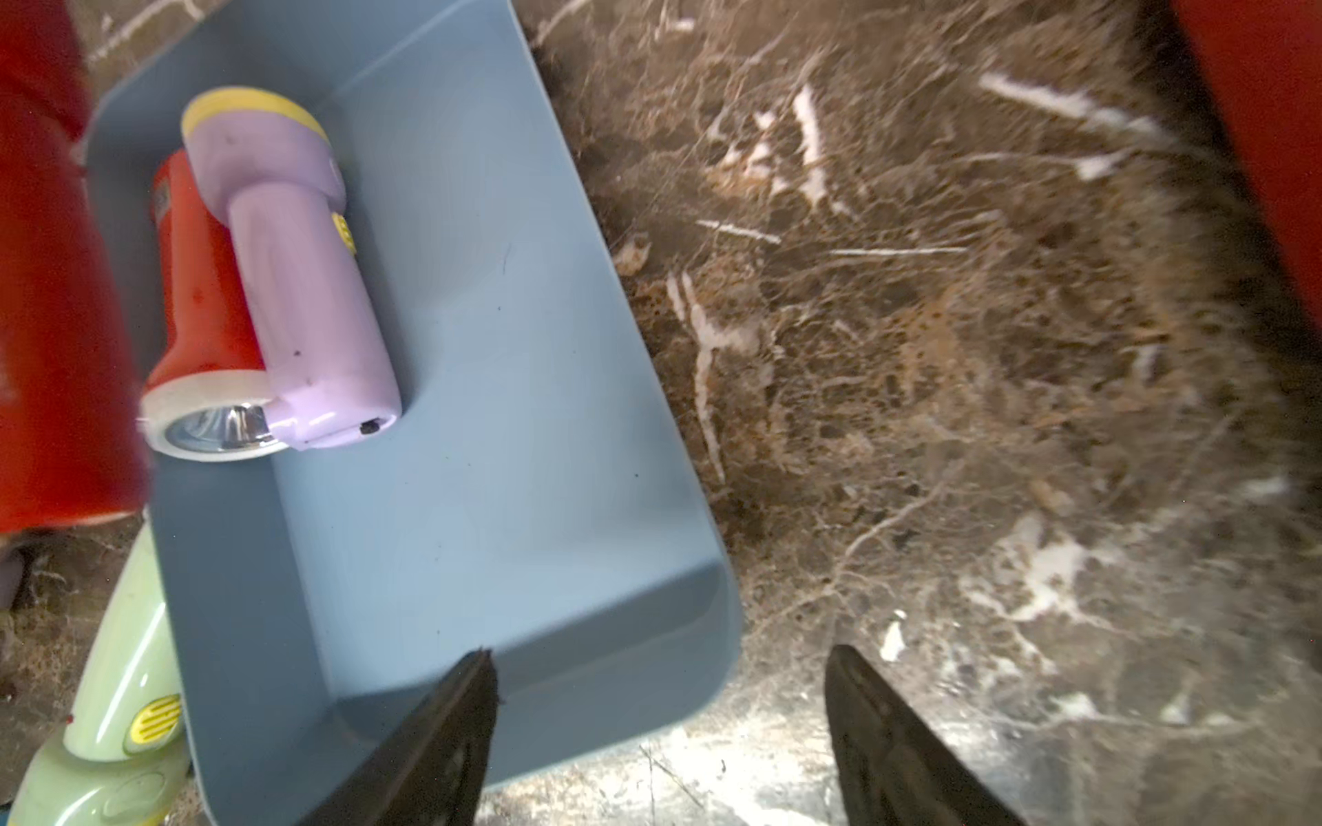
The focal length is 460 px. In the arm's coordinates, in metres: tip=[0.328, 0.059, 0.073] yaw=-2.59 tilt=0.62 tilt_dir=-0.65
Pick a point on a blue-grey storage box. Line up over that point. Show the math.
Blue-grey storage box: at (516, 528)
Where the gripper would land: (708, 595)
Offset right in the picture: about -0.071 m
Offset up in the picture: about 0.018 m
Picture right, in the arm's axes = (cos(yaw), sin(yaw)) = (cos(-2.59), sin(-2.59)) = (-0.852, -0.524)
Picture up, in the arm's axes = (-sin(yaw), cos(yaw)) = (0.524, -0.852)
Move = offset right * picture right + offset up * picture up = -0.071 * (-0.852, -0.524) + 0.018 * (0.524, -0.852) = (0.070, 0.022) m
Goal = tip + move = (0.328, 0.059) + (0.070, 0.022) = (0.398, 0.081) m
Length of the move = sqrt(0.070^2 + 0.022^2) = 0.073 m
Lined up before moving (within 0.02 m)? 0.073 >= 0.02, so no
